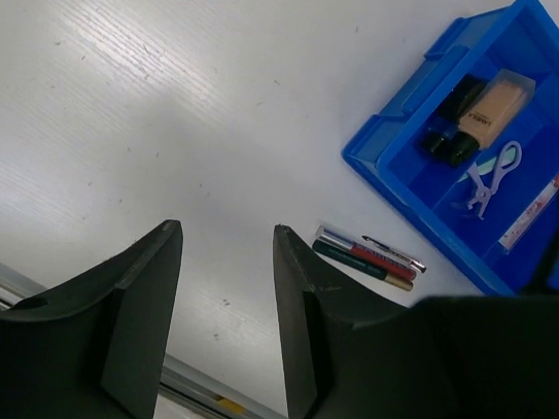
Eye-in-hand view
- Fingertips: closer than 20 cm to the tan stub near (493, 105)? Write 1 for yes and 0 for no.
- 0
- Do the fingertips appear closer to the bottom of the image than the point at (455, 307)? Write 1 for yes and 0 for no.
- 0
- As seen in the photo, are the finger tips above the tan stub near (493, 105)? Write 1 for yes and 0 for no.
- 0
